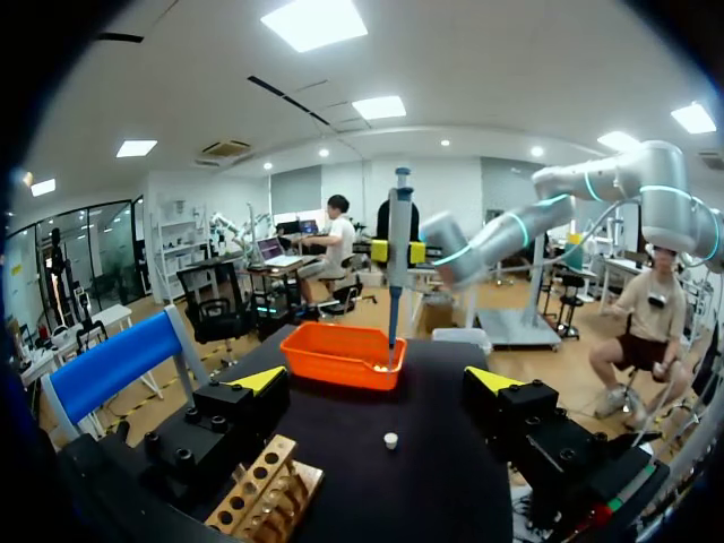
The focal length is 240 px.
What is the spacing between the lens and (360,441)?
1.212ft

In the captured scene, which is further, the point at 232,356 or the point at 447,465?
the point at 232,356

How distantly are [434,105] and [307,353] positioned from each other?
324.0cm

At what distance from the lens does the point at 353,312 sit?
2.96 metres

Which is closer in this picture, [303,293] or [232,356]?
[232,356]

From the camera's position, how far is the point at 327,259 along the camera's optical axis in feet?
8.67

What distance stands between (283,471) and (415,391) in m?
0.33

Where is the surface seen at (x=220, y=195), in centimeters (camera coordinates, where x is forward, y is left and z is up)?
(440.3, 349.5, 200.0)

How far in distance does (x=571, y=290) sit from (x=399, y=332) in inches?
81.97

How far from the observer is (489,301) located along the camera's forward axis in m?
3.04

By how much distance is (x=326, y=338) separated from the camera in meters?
0.66

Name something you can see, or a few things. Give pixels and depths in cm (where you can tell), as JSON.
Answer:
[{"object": "rack", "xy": [263, 498]}, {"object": "tray", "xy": [329, 363], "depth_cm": 51.1}, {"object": "pipette", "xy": [398, 243], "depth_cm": 27.7}, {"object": "stopper", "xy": [389, 440], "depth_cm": 34.6}]

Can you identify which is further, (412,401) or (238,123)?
(238,123)

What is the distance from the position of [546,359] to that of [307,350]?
2.04 meters

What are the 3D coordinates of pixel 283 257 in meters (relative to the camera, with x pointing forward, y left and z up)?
(2.421, 0.955, 0.270)

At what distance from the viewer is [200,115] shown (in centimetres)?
174.5

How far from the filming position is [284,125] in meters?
2.78

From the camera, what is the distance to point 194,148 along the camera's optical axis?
2.60m
